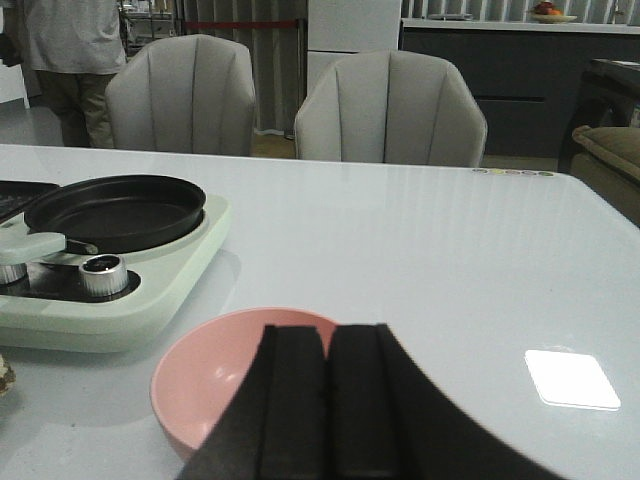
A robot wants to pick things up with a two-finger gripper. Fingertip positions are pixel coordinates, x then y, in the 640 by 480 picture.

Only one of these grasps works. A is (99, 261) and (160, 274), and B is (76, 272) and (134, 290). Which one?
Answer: B

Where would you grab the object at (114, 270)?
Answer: [[66, 288], [142, 275]]

